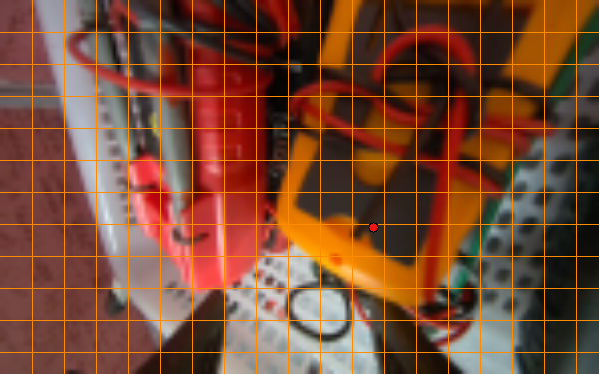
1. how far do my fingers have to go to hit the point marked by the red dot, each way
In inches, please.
1.0 inches right, then 1.8 inches up, then 0.3 inches back
